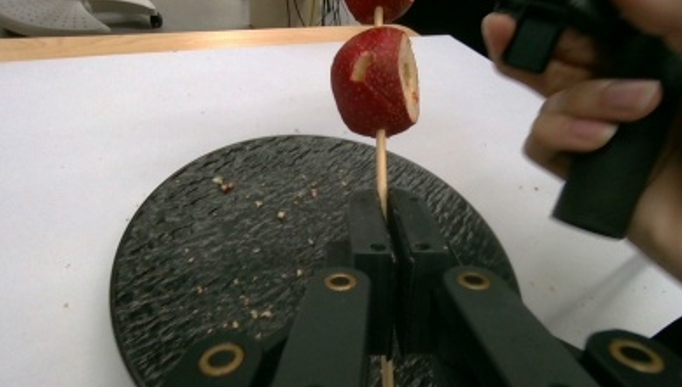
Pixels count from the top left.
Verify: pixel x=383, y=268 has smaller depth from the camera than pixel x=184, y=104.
yes
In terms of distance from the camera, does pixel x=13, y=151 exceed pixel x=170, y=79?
no
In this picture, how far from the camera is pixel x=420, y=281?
~3.0 inches
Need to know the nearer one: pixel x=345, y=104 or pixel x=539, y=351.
pixel x=539, y=351
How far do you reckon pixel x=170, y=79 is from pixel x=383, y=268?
~13.0 inches
